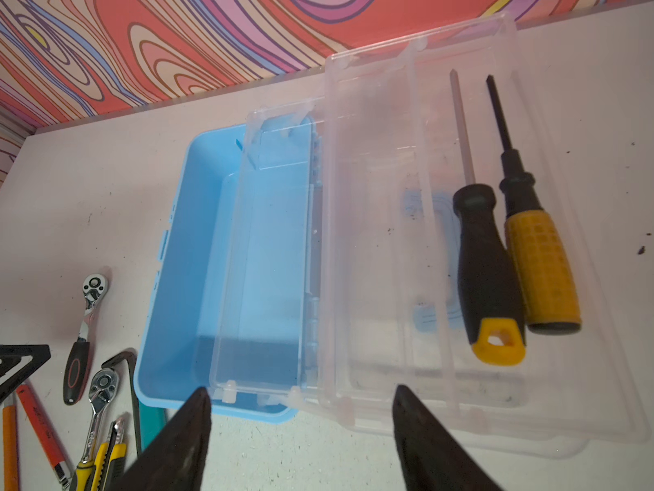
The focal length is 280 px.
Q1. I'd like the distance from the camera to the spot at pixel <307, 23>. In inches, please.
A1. The camera is 15.1 inches from the spot at pixel <307, 23>.

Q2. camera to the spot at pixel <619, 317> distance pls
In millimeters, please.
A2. The spot at pixel <619, 317> sits about 239 millimeters away.

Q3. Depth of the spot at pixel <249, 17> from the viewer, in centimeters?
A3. Close to 38.0 centimeters.

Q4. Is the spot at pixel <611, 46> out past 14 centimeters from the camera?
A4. Yes

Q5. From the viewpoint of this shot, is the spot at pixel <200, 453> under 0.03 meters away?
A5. No

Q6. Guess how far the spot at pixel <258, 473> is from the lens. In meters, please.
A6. That's 0.244 meters.

